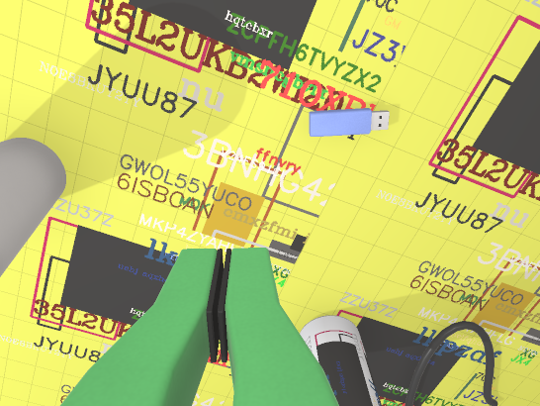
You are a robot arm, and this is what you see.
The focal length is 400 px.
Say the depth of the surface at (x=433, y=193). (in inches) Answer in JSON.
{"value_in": 11.6}
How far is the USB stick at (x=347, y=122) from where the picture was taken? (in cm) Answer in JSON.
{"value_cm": 26.2}
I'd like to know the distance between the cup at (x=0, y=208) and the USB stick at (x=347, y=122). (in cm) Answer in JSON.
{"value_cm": 20.6}
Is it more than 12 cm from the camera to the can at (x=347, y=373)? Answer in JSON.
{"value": true}
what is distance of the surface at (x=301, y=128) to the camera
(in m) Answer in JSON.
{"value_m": 0.272}
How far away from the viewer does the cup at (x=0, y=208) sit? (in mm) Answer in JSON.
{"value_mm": 199}
